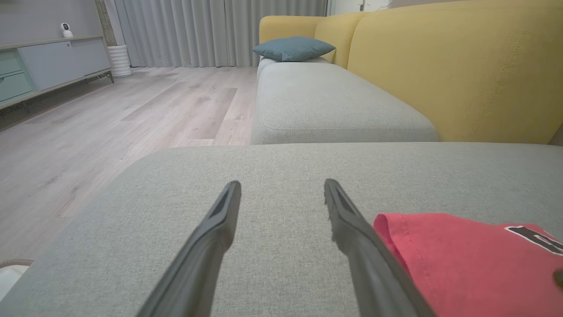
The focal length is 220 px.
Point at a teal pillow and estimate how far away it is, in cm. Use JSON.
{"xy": [297, 49], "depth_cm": 152.9}
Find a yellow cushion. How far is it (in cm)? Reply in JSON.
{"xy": [464, 56], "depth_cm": 58.5}
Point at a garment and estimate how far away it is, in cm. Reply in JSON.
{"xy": [480, 265], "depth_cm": 16.2}
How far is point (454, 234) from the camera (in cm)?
17.9
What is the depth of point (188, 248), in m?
0.068
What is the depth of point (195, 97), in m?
1.968
